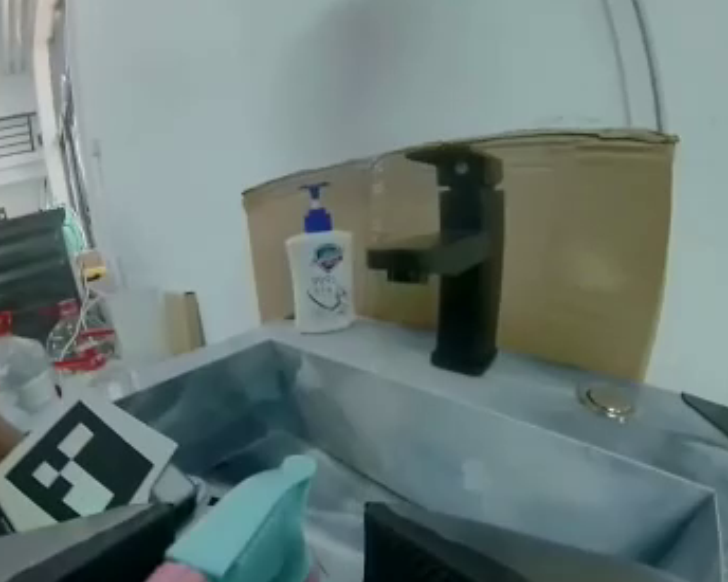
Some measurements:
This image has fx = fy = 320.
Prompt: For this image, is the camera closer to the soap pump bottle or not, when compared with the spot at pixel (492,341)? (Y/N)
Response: N

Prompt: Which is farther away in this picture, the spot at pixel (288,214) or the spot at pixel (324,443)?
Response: the spot at pixel (288,214)

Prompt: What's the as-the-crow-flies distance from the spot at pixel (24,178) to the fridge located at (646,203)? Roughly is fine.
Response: not found

